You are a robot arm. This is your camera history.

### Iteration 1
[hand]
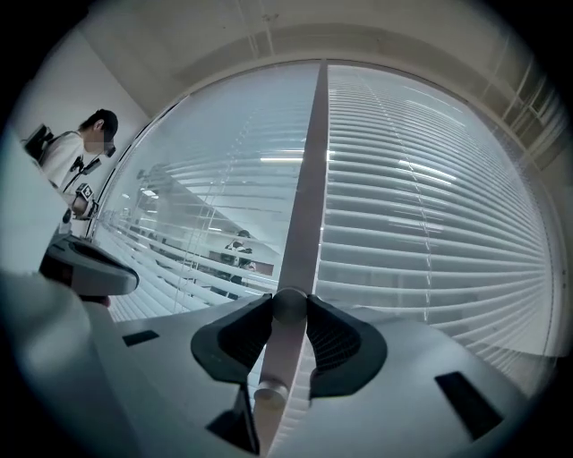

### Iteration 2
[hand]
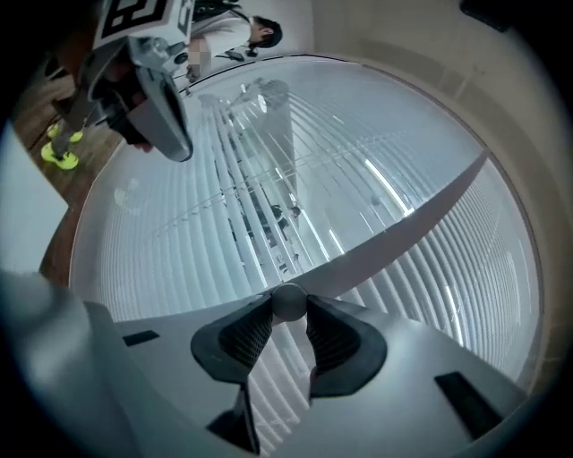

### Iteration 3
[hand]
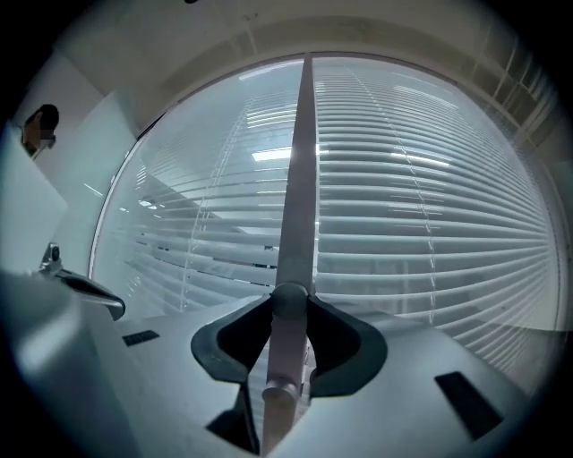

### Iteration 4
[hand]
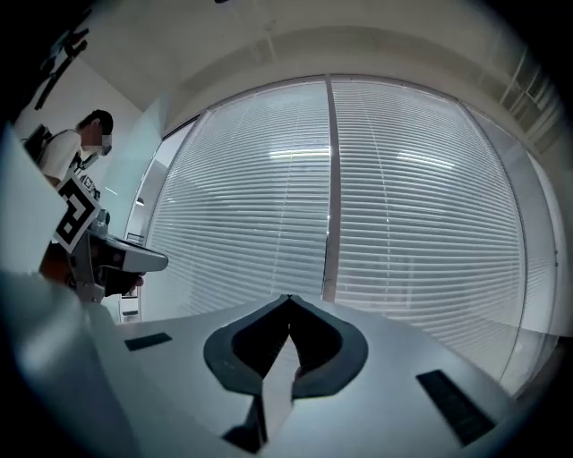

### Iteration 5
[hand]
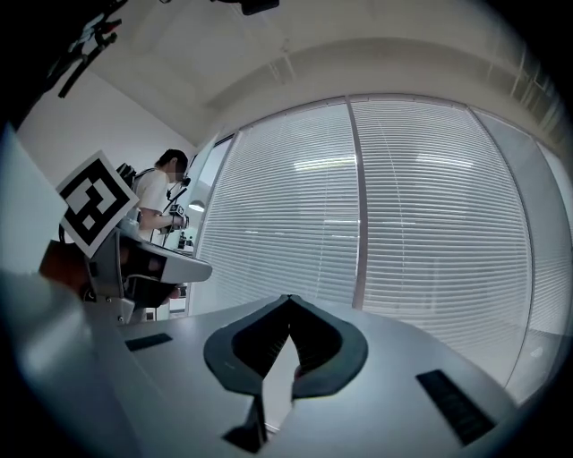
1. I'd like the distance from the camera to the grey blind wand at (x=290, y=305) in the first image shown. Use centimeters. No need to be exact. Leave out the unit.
11
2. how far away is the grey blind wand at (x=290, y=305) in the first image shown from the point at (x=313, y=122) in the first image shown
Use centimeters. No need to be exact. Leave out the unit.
26
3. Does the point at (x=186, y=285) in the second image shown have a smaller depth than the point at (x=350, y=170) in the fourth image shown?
Yes
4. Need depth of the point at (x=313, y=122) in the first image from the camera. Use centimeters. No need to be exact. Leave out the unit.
19
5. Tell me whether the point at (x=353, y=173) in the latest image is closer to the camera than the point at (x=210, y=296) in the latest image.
Yes
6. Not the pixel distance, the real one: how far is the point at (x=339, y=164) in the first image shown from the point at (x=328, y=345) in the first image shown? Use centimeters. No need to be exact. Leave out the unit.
20
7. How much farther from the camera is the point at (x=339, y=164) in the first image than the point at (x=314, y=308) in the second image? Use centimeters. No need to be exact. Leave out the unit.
7
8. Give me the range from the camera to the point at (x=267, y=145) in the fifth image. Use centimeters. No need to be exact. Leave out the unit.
98
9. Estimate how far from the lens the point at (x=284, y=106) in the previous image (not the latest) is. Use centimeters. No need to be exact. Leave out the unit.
58
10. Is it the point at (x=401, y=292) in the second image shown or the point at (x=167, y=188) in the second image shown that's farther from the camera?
point at (x=167, y=188) in the second image shown
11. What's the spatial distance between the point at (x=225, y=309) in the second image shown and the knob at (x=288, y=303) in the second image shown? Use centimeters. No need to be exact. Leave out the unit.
7
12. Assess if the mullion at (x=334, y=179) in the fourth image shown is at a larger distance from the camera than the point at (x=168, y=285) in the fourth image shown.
No
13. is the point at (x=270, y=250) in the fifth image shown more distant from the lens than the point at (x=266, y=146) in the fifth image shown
No
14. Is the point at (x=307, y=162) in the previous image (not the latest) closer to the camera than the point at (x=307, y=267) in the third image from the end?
No
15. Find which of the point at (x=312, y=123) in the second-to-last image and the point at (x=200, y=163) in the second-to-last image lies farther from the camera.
point at (x=200, y=163) in the second-to-last image
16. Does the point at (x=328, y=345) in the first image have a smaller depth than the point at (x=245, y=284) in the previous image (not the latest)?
Yes
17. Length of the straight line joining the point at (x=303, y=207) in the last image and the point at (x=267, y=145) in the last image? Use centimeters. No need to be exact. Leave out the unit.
68
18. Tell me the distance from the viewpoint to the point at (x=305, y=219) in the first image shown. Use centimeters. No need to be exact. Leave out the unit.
13
